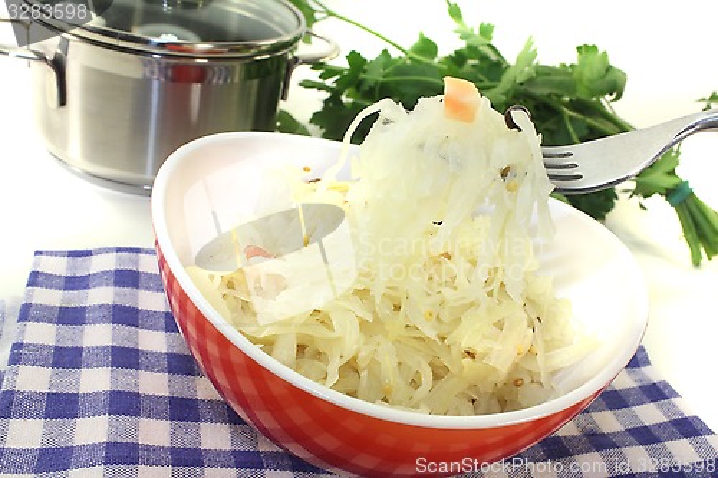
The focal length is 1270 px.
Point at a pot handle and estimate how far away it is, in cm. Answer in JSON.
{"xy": [310, 58], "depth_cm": 60.6}
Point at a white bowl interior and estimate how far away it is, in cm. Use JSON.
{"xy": [243, 193], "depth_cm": 51.8}
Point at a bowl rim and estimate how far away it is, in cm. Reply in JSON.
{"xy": [336, 395], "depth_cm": 39.6}
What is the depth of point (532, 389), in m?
0.457
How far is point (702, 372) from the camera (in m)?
0.556
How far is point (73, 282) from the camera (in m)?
0.508
